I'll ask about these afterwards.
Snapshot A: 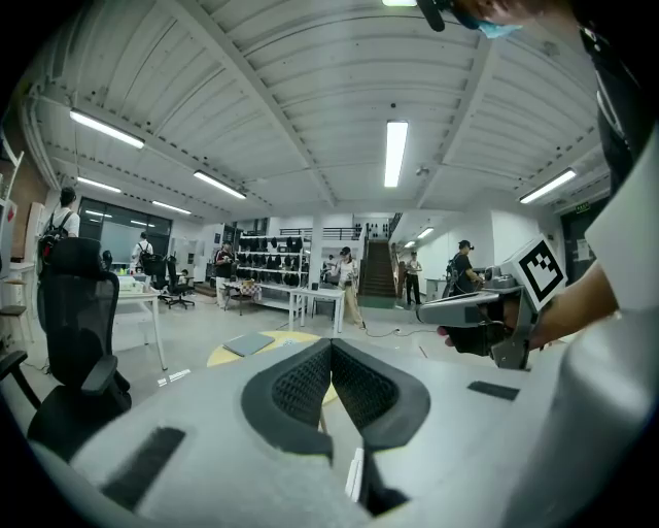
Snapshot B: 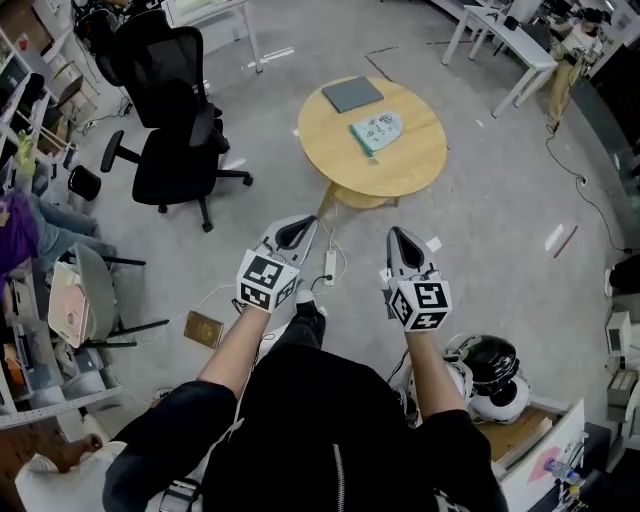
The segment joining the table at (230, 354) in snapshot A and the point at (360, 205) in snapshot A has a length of 392 cm.
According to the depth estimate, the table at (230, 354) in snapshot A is 54 cm from the camera.
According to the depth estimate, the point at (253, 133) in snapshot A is 171 cm from the camera.
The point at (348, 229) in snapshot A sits 524 cm from the camera.
